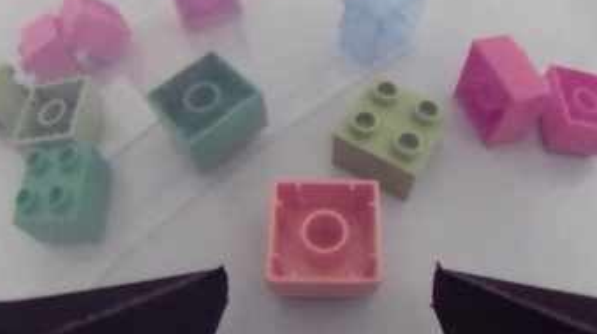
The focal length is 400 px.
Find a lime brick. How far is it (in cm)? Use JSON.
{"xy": [390, 136], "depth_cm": 13.0}
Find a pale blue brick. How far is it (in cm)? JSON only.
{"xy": [384, 11], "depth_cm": 14.6}
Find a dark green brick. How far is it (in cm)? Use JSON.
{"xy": [206, 106], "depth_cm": 13.5}
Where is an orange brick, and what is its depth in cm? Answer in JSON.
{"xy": [323, 232], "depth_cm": 11.6}
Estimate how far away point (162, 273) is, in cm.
12.6
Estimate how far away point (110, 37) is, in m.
0.166
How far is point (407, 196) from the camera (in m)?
0.136
